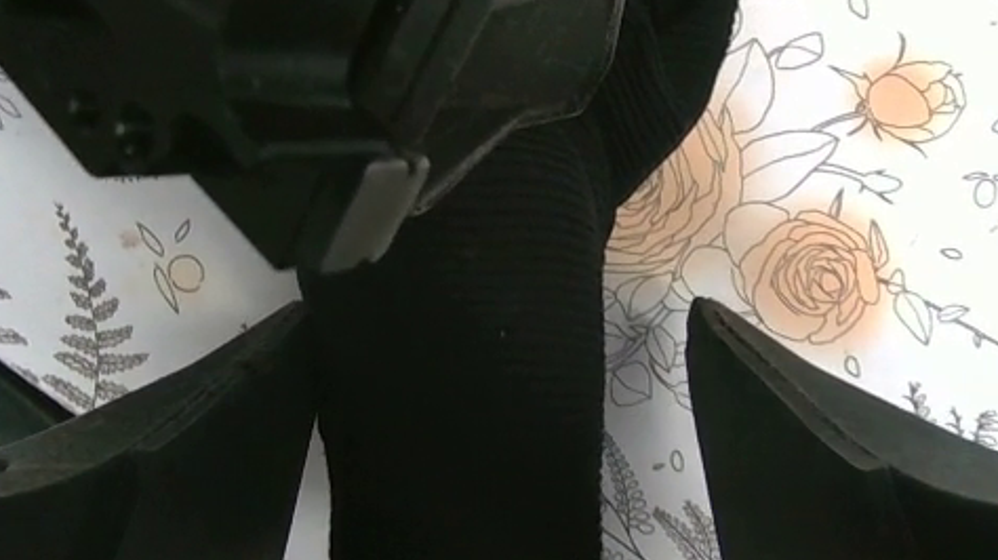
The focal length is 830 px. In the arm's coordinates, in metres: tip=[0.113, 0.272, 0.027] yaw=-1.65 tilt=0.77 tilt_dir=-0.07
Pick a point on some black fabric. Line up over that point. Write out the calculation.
Black fabric: pixel (457, 348)
Spot straight below the gripper: (504, 321)
Offset right in the image ≈ -0.006 m
Offset up in the image ≈ 0.005 m (as if seen from straight overhead; perspective puts the point's pixel below the landing spot)
Image right, in the arm's axes = (cos(yaw), sin(yaw)) = (cos(-1.65), sin(-1.65)) = (-0.079, -0.997)
Image up, in the arm's axes = (-sin(yaw), cos(yaw)) = (0.997, -0.079)
Move = offset right · image right + offset up · image up = -0.006 · (-0.079, -0.997) + 0.005 · (0.997, -0.079) = (0.005, 0.006) m
New position = tip + move = (0.113, 0.272) + (0.005, 0.006) = (0.118, 0.278) m
Length of the move = √(0.005² + 0.006²) = 0.008 m
Lined up to begin with (within 0.02 m)? 0.008 < 0.02, so yes
